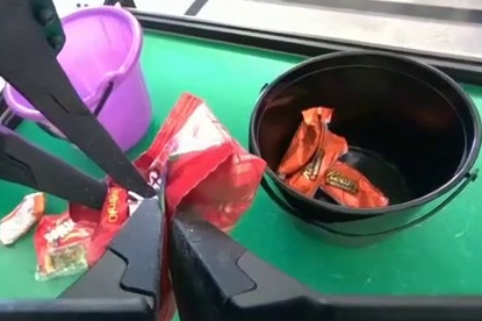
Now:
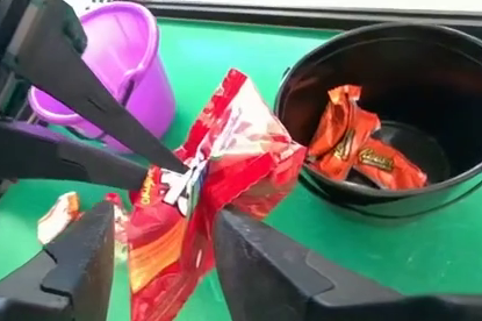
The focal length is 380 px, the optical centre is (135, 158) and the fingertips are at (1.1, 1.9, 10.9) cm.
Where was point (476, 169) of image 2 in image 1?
[434, 193]
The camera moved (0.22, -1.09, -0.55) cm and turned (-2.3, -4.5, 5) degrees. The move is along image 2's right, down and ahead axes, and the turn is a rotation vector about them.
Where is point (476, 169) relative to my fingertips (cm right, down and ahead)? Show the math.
In image 1: (434, 193)
Lens distortion: small
Without the rotation = (434, 193) rotated by (2.3, 4.5, -5) degrees = (486, 150)
Parallax in y = 150 − 169 = -19 px
Pixels from centre = 150 − 158 = -8 px
Depth = (focal length × move down − pixels from centre × move ahead) ÷ parallax = (380 × (-1.09) − (-8) × (-0.55)) ÷ (-19) = (-414.2 − 4.4) ÷ (-19) = -418.6 ÷ (-19) = 22.0 cm
Right of the camera ≈ 20.1 cm
Down from the camera ≈ 0.6 cm
Offset = (right, down, depth) − fingertips = (20.1, 0.6, 22.0) − (1.1, 1.9, 10.9) = (19.0, -1.3, 11.1) cm
If I closed now, would that point be between the fingertips? no
